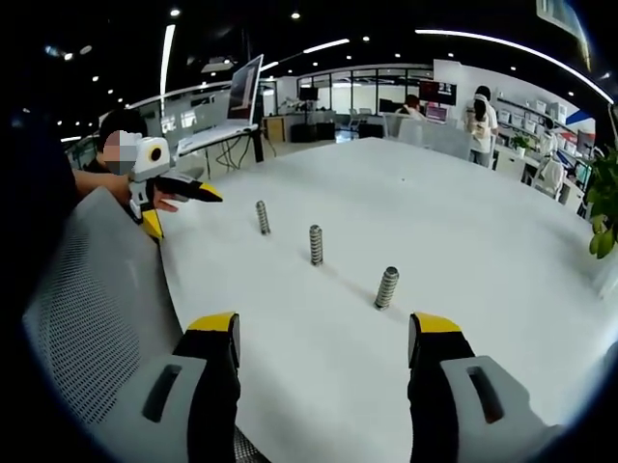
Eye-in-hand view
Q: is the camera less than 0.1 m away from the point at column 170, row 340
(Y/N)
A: N.
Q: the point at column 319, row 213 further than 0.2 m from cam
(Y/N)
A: Y.
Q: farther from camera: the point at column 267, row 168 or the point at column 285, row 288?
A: The point at column 267, row 168.
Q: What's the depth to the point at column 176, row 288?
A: Around 0.237 m.
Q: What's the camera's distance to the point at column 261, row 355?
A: Around 0.169 m.
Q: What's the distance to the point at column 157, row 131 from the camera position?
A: Around 3.606 m.
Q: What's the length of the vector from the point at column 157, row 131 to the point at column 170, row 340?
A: Around 5.820 m.
